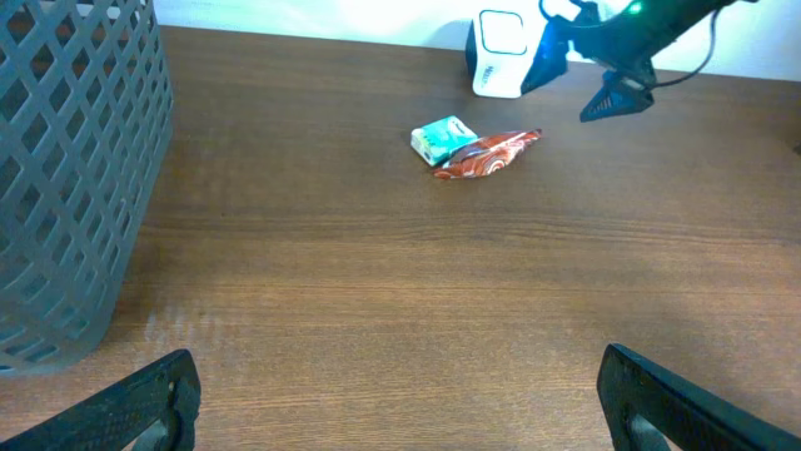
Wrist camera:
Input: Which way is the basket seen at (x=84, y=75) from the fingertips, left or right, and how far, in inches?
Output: 8.6 in left.
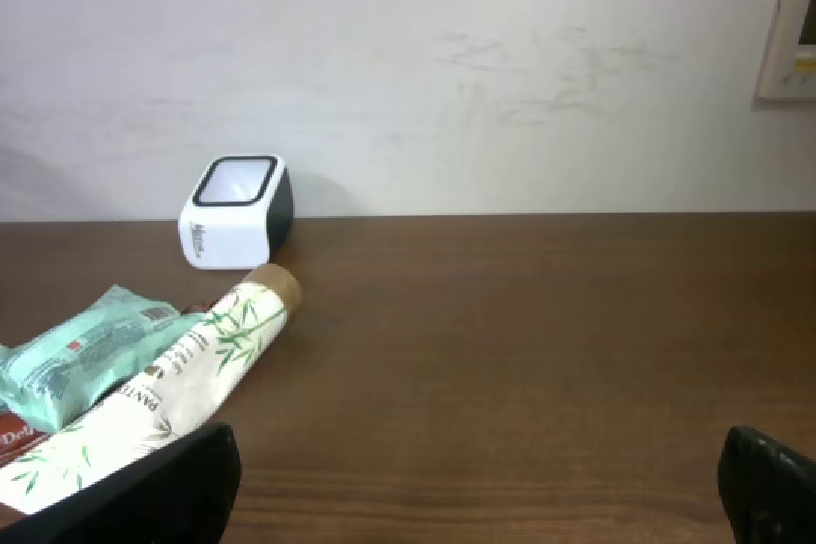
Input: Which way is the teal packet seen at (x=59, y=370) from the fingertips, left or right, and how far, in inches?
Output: 9.7 in left.
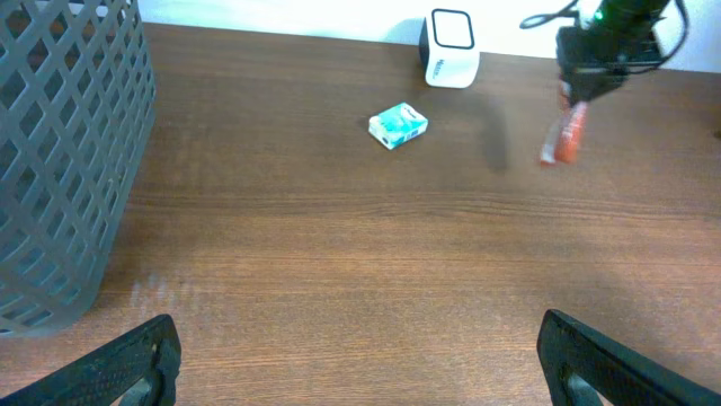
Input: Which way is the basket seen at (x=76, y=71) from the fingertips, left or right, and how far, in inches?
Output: 8.6 in left.
